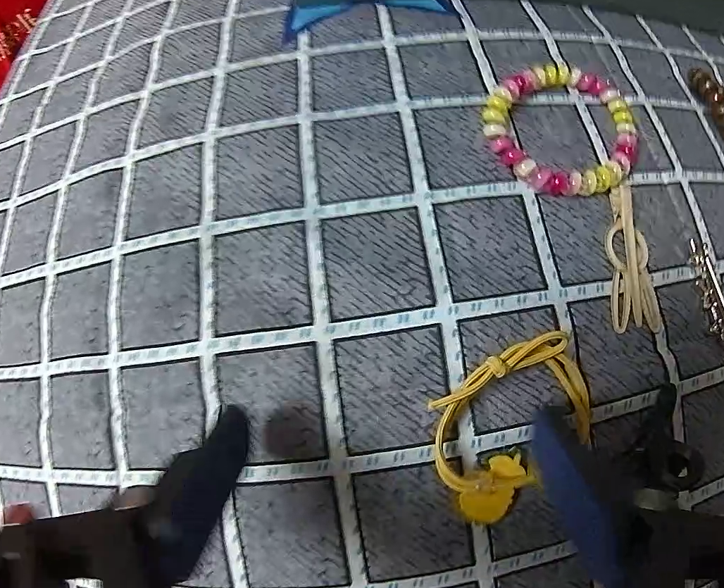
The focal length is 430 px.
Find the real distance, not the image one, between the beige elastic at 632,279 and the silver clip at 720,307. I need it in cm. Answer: ~4 cm
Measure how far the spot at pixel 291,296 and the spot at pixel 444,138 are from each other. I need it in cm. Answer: ~8 cm
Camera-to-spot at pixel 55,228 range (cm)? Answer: ~16 cm
